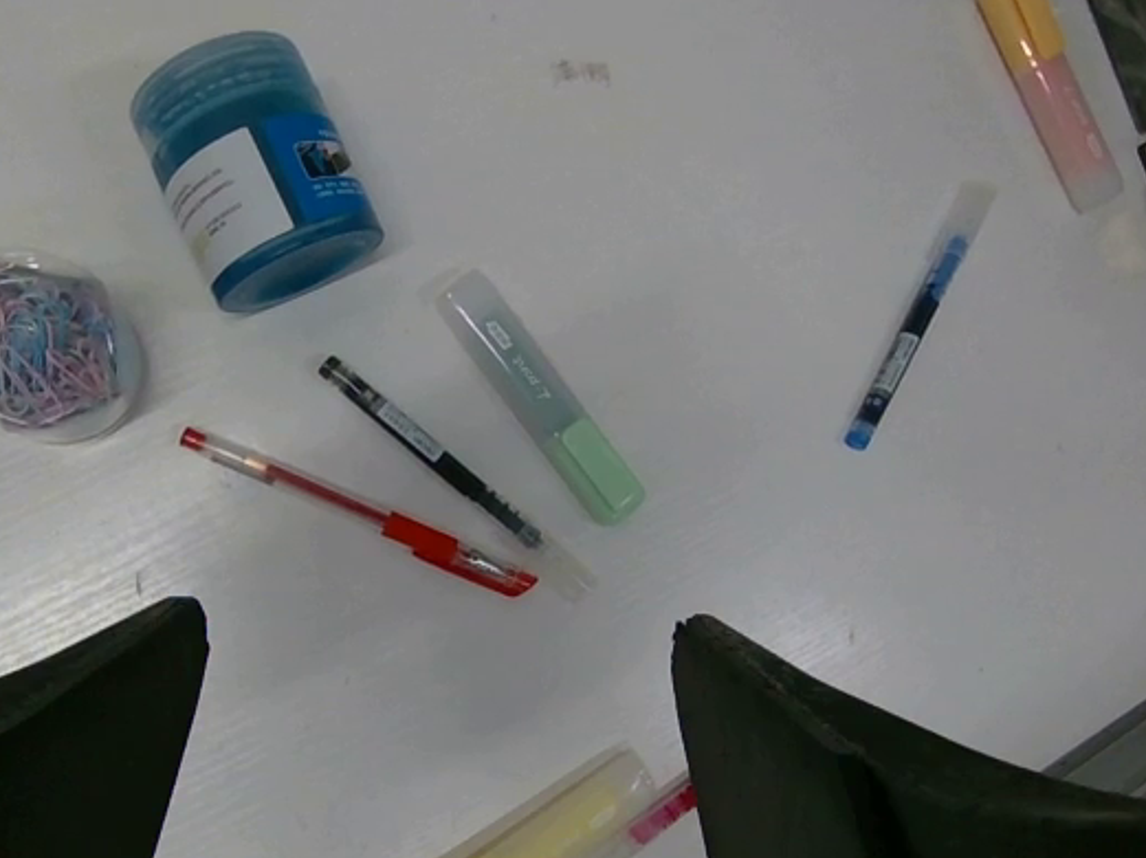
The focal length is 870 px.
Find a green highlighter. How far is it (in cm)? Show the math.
Pixel: (471, 302)
Opposite edges: (453, 281), (628, 515)
Apparent size = √((628 − 453)² + (515 − 281)²) = 292 px
Real size ≈ 11.8 cm
Depth = focal length × real size / apparent size = 870 × 11.8 / 292 = 35.2 cm
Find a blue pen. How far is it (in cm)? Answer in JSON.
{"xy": [975, 196], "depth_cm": 40.7}
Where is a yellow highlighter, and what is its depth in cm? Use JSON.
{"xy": [579, 819], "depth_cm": 35.6}
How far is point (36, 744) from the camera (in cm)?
9.5
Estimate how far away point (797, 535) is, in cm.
38.6
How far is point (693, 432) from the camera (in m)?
0.38
